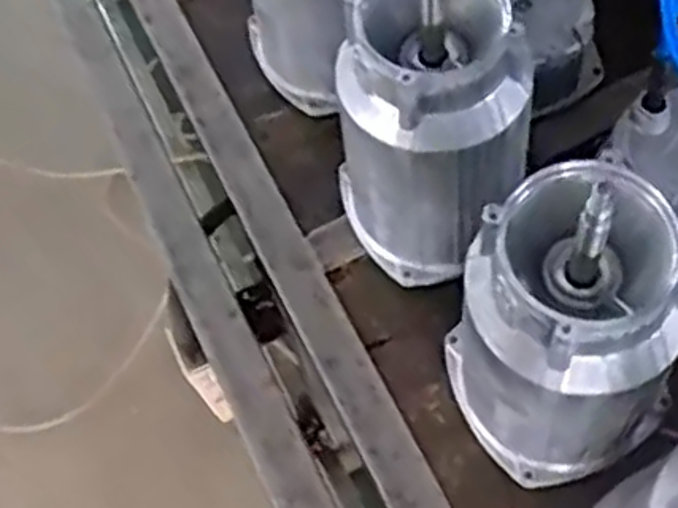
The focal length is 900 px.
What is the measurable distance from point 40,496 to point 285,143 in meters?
1.590

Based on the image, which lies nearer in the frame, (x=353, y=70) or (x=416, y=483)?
(x=353, y=70)

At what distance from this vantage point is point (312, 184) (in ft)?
2.351

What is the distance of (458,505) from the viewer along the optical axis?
0.598 m

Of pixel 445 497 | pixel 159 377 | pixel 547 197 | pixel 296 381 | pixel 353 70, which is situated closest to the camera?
pixel 547 197

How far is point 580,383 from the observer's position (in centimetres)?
44.6

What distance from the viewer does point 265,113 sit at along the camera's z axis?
2.426 feet

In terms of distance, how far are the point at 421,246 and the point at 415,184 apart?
88 millimetres

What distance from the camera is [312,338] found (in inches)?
25.31

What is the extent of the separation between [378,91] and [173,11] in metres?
0.329

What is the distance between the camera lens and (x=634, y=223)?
17.77 inches

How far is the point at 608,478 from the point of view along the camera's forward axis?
0.580 meters

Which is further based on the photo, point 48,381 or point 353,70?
point 48,381

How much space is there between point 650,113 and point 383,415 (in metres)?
0.280

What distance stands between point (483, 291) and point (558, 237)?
49 millimetres

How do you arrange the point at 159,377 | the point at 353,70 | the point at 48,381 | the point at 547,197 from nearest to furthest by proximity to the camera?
the point at 547,197, the point at 353,70, the point at 159,377, the point at 48,381

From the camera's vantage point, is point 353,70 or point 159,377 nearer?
point 353,70

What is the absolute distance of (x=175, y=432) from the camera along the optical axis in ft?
5.812

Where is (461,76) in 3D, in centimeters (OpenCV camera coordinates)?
(6.7, -9.7, 48.2)

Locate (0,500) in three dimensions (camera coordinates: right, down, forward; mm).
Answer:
(-781, 567, 2173)

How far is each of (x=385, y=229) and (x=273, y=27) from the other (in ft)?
0.591

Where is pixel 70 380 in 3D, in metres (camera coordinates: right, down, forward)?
(-0.624, 0.291, 2.156)

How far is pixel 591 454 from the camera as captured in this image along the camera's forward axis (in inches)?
22.25
